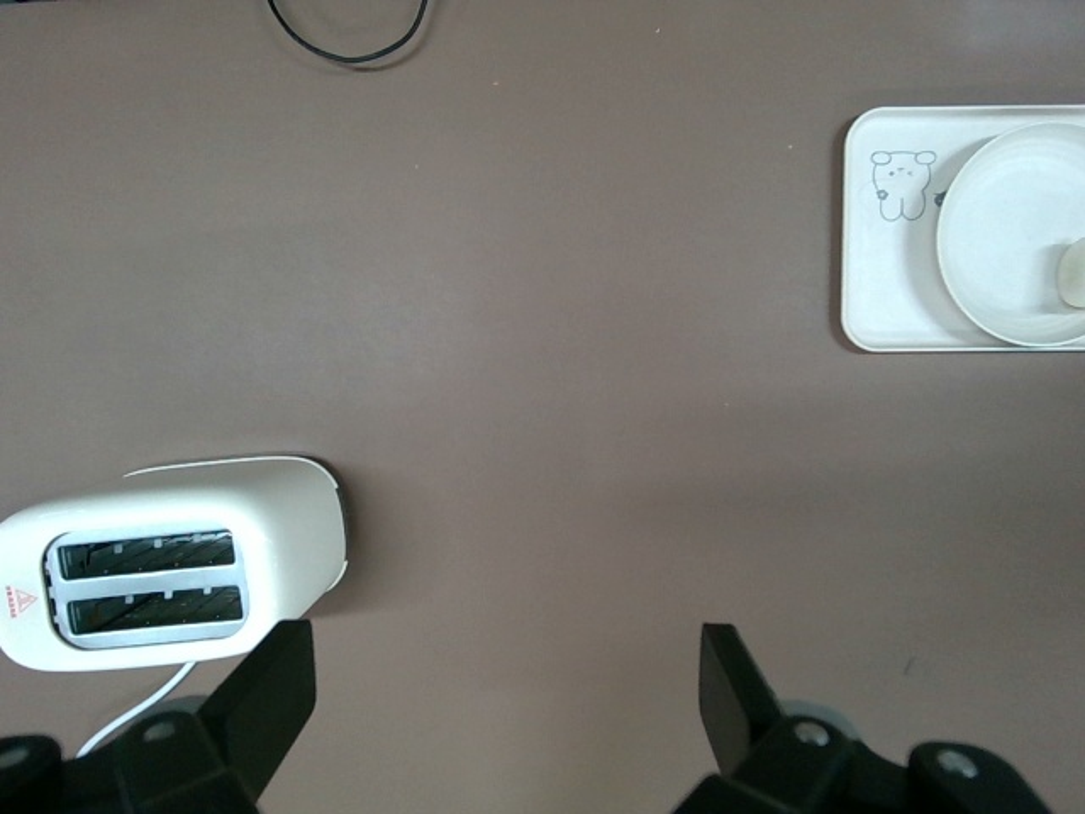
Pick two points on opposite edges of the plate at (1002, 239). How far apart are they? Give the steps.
Actual size ≈ 19.4 cm
Edge pixels: (1010, 131), (1010, 343)
Size in the image = 343 - 131 = 212 px
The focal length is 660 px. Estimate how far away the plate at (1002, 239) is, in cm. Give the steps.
Depth = focal length · actual size / size in the image = 660 · 19.4 / 212 = 60.4 cm
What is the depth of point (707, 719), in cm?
14.1
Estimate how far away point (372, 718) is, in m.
0.64
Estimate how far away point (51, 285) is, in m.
0.61
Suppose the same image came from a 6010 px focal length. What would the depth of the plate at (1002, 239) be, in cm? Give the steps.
Depth = focal length · actual size / size in the image = 6010 · 19.4 / 212 = 550.0 cm
